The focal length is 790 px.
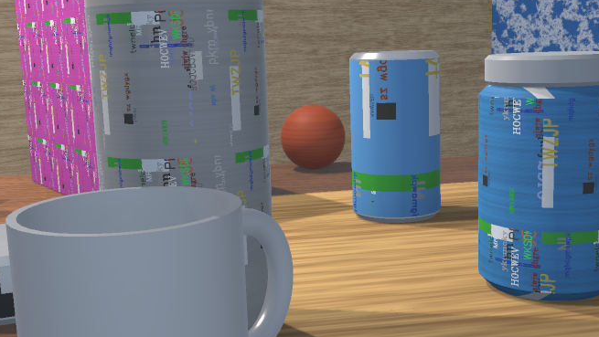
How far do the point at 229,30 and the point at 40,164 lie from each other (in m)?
0.51

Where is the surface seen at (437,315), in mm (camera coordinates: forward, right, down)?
(379, 67, 71)

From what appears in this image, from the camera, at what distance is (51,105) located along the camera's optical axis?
722mm

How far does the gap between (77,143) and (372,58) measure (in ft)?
0.91

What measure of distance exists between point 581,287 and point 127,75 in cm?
23.9

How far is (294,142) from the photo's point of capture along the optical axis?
787mm

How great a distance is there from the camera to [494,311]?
38.1cm

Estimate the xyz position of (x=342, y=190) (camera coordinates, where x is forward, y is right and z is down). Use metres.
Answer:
(0.701, 0.038, 0.020)

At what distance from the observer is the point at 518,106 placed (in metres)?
0.38

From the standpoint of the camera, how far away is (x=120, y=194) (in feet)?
0.93

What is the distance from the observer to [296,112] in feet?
2.62

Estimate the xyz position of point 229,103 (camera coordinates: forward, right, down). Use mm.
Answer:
(322, -29, -26)

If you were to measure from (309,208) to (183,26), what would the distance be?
334 millimetres

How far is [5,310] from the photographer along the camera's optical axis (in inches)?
15.26

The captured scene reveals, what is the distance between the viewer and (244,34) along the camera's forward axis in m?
0.32

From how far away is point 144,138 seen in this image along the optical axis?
317 millimetres
